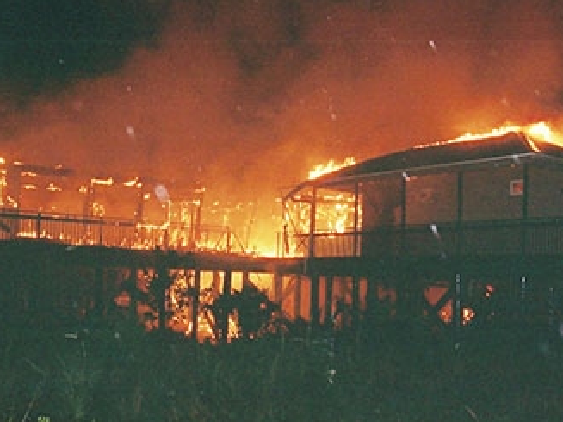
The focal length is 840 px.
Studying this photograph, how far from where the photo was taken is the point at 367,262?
24.4m

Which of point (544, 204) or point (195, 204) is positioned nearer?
point (544, 204)

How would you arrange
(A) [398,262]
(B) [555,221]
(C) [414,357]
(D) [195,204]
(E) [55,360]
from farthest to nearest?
(D) [195,204] > (A) [398,262] > (B) [555,221] > (C) [414,357] > (E) [55,360]

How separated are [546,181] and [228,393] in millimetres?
15326

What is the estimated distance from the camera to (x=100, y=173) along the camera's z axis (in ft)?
108

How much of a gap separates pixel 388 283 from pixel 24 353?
14340 mm

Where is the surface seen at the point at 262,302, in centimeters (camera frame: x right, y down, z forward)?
(-43, 209, 1920)

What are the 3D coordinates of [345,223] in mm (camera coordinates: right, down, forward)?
(2531, 485, 33349)

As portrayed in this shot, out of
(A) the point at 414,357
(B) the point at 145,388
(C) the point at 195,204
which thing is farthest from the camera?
(C) the point at 195,204

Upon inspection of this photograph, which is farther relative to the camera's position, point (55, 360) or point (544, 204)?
point (544, 204)

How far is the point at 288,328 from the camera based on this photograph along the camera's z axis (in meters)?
18.0

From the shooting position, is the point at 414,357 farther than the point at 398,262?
No

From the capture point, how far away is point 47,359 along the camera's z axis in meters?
14.3

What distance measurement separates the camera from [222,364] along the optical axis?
11.9 m

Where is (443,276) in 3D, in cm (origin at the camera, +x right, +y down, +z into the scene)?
(450, 182, 2316)

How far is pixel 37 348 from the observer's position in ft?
51.6

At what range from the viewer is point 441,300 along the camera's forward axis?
73.4 ft

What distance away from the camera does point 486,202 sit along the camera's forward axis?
988 inches

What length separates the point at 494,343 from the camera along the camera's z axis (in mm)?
17743

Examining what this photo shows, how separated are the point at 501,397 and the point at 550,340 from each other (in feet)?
17.3

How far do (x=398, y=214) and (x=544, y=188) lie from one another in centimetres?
622

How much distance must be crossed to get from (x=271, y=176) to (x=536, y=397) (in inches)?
1165

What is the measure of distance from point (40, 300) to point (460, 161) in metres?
13.0
